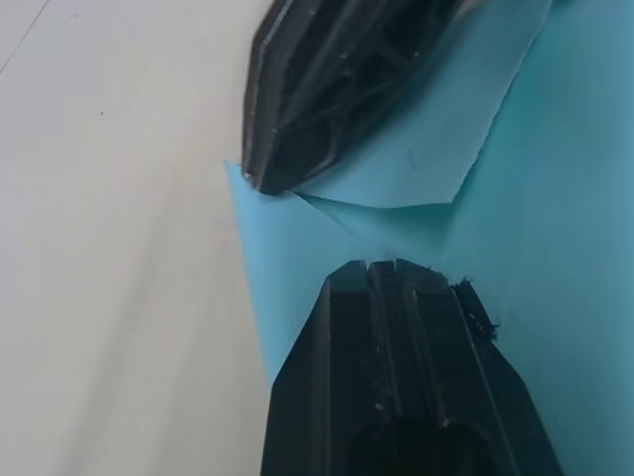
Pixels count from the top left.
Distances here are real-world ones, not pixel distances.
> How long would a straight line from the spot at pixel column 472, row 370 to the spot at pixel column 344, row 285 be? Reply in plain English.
Straight line: 2 cm.
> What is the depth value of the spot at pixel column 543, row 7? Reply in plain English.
It's 10 cm away.
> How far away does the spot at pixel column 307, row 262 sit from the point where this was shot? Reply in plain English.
10 cm, roughly.
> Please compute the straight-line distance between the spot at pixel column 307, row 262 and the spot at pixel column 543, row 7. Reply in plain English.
It comes to 7 cm.
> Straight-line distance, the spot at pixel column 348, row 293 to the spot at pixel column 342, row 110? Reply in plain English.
Roughly 4 cm in a straight line.
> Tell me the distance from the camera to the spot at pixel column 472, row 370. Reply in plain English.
I'd say 6 cm.
